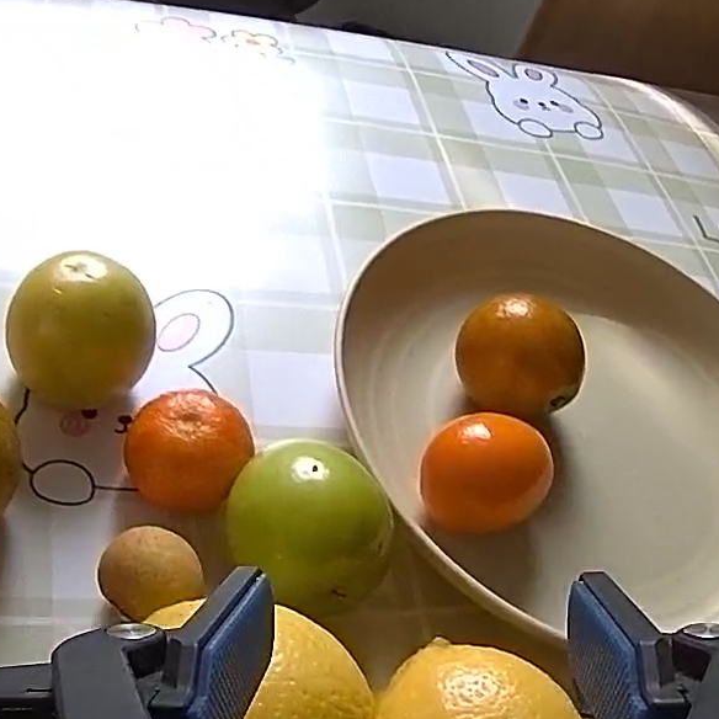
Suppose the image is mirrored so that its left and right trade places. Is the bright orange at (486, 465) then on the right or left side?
Left.
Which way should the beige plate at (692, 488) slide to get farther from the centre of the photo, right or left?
Right.
